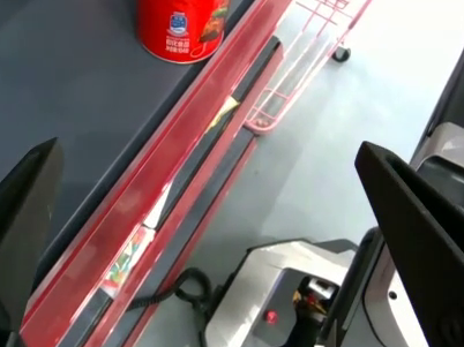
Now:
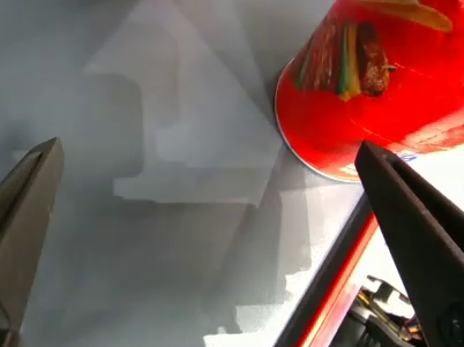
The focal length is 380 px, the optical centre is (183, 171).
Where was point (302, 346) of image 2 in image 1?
[153, 141]
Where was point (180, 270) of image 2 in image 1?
[82, 105]
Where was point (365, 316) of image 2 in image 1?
[318, 319]
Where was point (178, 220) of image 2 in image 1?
[83, 81]
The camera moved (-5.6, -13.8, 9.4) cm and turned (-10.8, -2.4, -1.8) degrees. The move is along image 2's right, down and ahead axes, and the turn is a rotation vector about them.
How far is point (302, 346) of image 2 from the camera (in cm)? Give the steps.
Match in image 1: (153, 141)
Lens distortion: small
Without the rotation = (153, 141) rotated by (10.8, 2.4, 1.8) degrees = (170, 66)
Shift in y = 66 - 346 = -280 px
Pixels from centre = 66 - 171 = -105 px
Depth = (focal length * move down - pixels from centre * move ahead) / shift = (380 * (-13.8) - (-105) * 9.4) / (-280) = (-5244 - (-987)) / (-280) = -4257 / (-280) = 15.2 cm
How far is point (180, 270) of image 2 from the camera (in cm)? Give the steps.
Match in image 1: (82, 105)
Lens distortion: small
Without the rotation = (82, 105) rotated by (10.8, 2.4, 1.8) degrees = (97, 26)
Shift in y = 26 - 270 = -244 px
Pixels from centre = 26 - 171 = -145 px
Depth = (focal length * move down - pixels from centre * move ahead) / shift = (380 * (-13.8) - (-145) * 9.4) / (-244) = (-5244 - (-1363)) / (-244) = -3881 / (-244) = 15.9 cm
